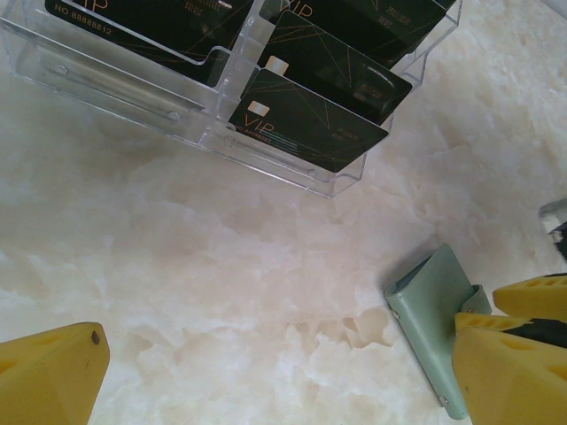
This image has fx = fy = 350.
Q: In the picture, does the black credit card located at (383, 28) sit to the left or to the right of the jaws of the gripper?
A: right
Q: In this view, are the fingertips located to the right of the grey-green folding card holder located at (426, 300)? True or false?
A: false
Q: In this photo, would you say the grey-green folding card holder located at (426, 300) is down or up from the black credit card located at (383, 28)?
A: down
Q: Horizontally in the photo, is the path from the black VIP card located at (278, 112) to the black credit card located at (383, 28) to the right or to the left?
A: right
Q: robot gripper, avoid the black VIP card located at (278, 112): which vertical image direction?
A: down
